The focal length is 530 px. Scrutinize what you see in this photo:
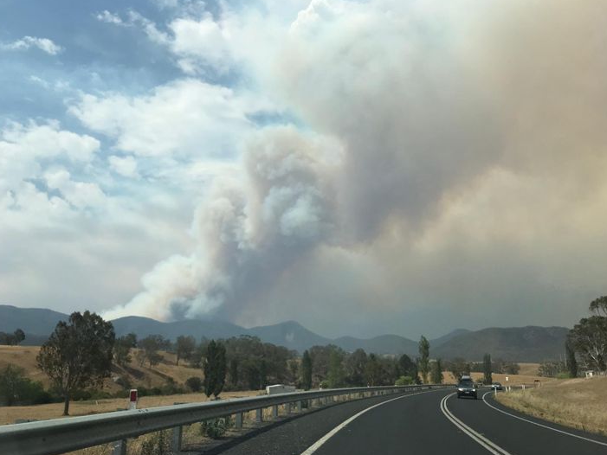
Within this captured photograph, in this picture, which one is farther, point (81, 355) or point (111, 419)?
point (81, 355)

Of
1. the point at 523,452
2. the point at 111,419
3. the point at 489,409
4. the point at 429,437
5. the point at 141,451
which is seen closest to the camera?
the point at 111,419

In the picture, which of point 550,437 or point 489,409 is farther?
point 489,409

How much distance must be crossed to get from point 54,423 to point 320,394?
26.4 metres

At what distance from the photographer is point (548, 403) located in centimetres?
3780

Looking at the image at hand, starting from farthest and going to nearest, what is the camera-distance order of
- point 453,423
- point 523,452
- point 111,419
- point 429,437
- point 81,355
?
point 81,355 > point 453,423 > point 429,437 > point 523,452 > point 111,419

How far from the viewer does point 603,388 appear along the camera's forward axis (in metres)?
59.1

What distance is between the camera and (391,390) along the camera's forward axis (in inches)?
2556

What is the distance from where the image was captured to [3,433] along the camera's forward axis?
211 inches

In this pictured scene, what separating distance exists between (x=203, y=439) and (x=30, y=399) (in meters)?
75.1

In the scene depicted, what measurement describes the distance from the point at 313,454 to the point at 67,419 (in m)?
5.40

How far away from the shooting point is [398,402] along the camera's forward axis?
36.2 meters

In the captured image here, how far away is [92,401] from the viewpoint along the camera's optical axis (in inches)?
3012

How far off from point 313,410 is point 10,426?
74.3ft

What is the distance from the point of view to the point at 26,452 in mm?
5785

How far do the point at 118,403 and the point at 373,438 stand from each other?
66.7 metres

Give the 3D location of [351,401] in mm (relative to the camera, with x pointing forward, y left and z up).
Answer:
(38617, -3479, -12738)

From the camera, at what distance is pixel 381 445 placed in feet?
40.5

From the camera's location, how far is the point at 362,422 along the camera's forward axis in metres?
19.0

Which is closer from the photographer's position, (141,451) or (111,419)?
(111,419)

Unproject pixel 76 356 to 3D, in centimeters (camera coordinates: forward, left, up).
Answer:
(6782, 2905, -1658)

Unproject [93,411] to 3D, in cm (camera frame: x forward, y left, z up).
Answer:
(5368, 2124, -1865)

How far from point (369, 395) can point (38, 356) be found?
42.9 meters
